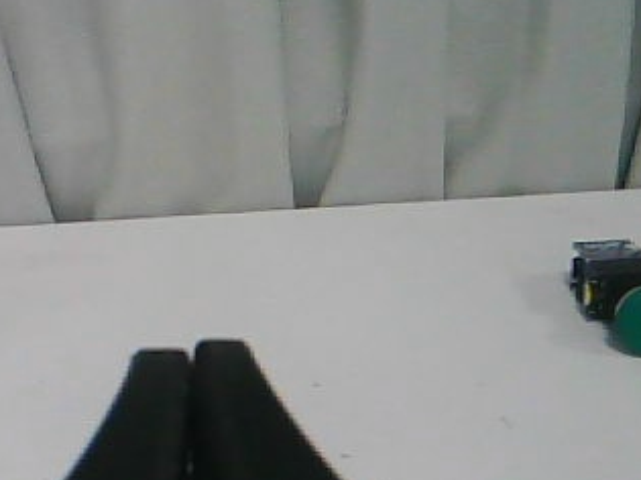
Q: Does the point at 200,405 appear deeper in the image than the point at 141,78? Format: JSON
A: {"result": false}
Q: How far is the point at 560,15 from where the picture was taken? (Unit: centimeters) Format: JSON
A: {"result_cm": 63.7}
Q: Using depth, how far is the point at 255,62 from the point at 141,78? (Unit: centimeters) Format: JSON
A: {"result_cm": 7.7}
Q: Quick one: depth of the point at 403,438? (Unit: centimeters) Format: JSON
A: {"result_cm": 51.2}
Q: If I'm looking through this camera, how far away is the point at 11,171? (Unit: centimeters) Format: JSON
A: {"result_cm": 67.7}
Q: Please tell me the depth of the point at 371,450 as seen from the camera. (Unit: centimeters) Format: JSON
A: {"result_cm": 50.2}
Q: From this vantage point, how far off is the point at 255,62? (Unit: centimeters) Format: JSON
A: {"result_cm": 64.6}
